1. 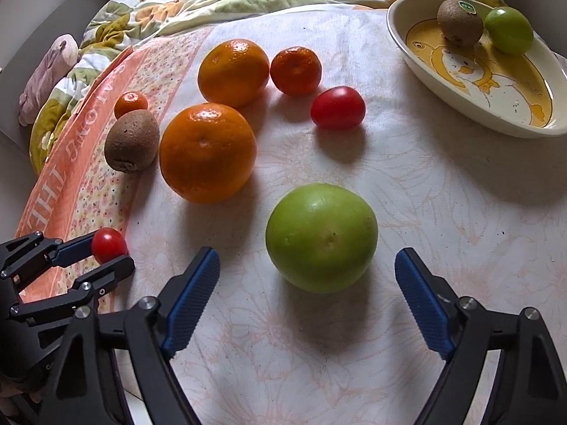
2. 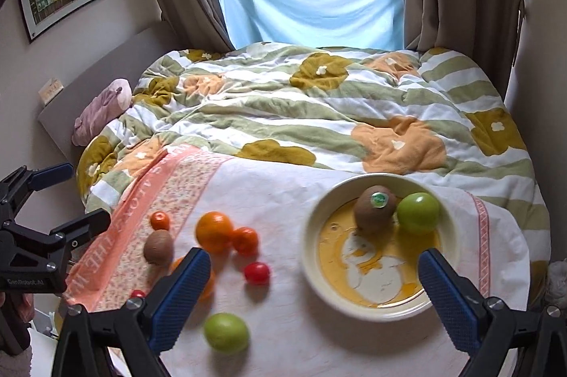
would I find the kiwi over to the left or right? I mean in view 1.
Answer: Left.
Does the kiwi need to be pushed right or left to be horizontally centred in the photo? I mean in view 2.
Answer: Left.
